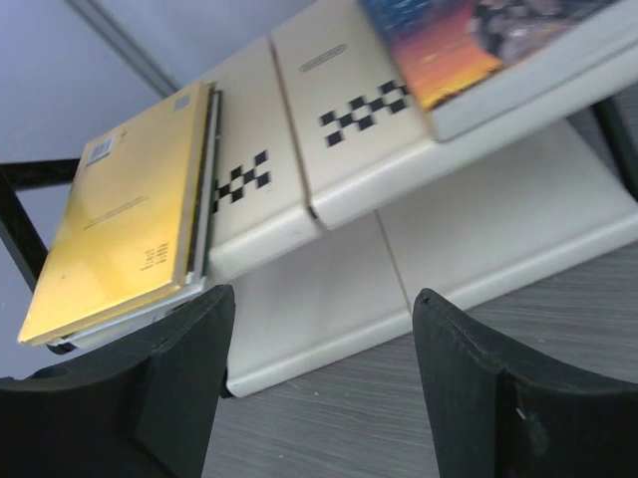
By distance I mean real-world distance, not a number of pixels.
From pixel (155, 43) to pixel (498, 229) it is 59.0 centimeters.
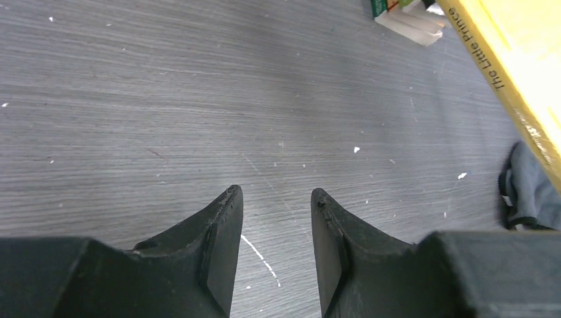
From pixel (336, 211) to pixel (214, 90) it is 19.5 centimeters.
